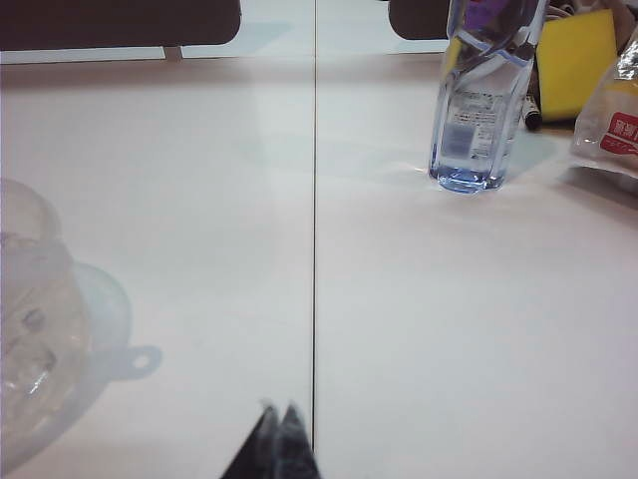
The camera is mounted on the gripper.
<question>Tell me by how much the yellow sponge at (577,60) is farther from the camera than the spot at pixel (275,245). Report lengths in millimeters. Digits only.</question>
<answer>115</answer>
<question>What depth would a depth sensor at the camera report for the spot at pixel (221,136)? Report lengths in millimeters. Digits only.</question>
<answer>456</answer>
<question>Find the distance between the plastic packet at (614,126) and the camera. Report lengths in millimeters. Digits only.</question>
<answer>339</answer>
<question>If I'm looking through this camera, how far away is the spot at pixel (190,310)? Report lengths in millimeters. Digits only.</question>
<answer>273</answer>
<question>Which has the larger distance to the camera, the spot at pixel (45,447) or the spot at pixel (22,135)?</question>
<answer>spot at pixel (22,135)</answer>
<question>How far off is the spot at pixel (79,141) from whoever took this picture? Report lengths in millimeters. Digits only.</question>
<answer>455</answer>
